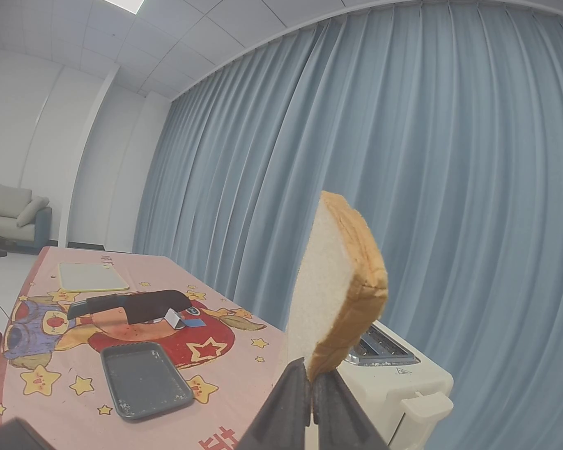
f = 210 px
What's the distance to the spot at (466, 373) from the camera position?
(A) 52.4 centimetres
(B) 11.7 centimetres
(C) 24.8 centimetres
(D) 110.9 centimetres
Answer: A
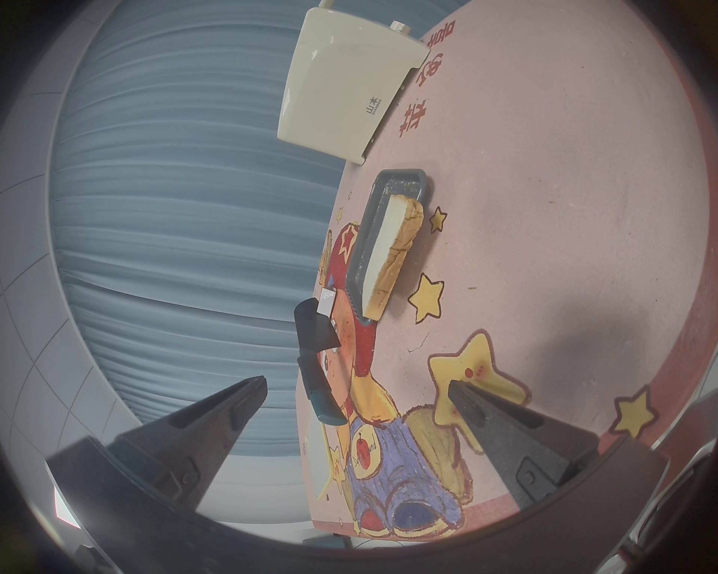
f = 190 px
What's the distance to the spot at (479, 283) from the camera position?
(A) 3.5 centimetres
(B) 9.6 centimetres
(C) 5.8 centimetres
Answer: B
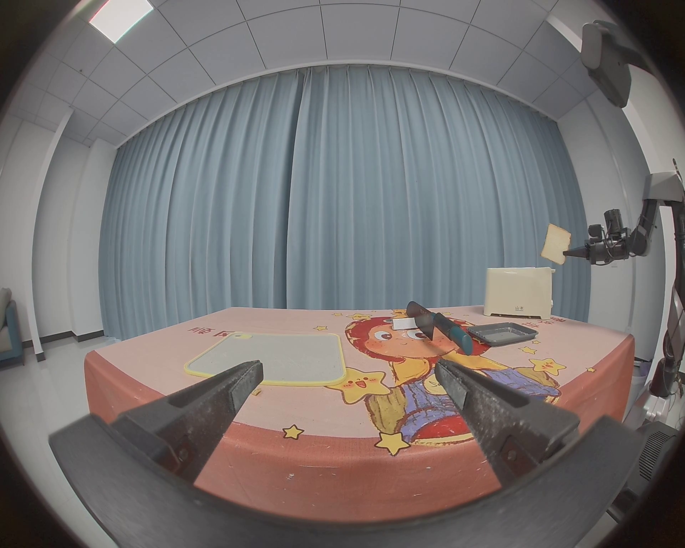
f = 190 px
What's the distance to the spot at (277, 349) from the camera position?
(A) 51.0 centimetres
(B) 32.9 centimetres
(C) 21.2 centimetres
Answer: B
